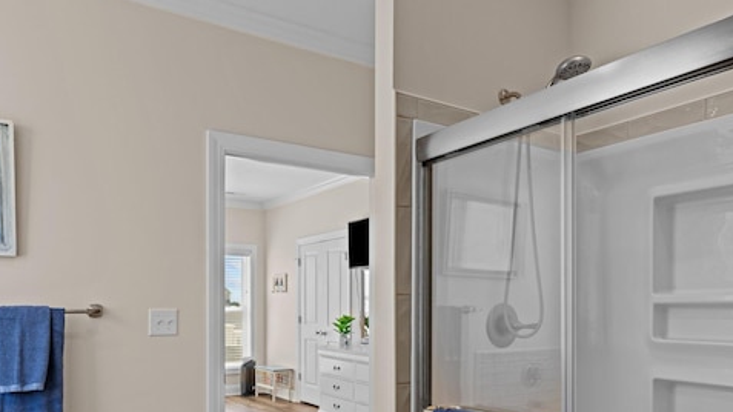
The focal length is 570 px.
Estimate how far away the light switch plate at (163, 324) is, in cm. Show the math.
Edges: (148, 322), (178, 322)
True size: about 13.6 cm
Size in pixels = 178 - 148 = 30 px
Distance = focal length * true size / size in pixels = 570 * 13.6 / 30 = 258.4 cm
